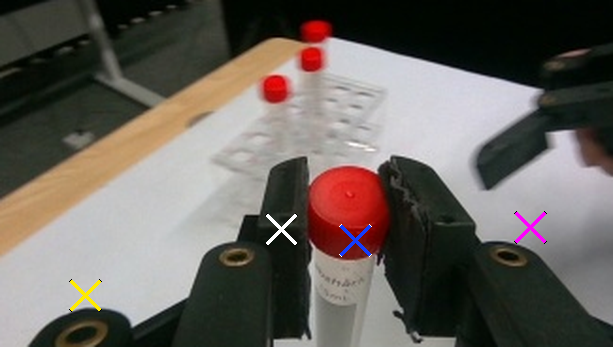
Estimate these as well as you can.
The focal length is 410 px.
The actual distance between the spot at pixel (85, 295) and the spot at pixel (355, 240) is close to 0.29 metres.
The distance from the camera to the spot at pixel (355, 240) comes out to 0.09 metres.
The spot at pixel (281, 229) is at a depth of 0.07 metres.
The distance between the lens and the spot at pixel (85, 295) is 0.31 metres.
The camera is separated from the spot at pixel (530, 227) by 0.34 metres.
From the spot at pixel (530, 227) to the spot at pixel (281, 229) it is 0.33 metres.
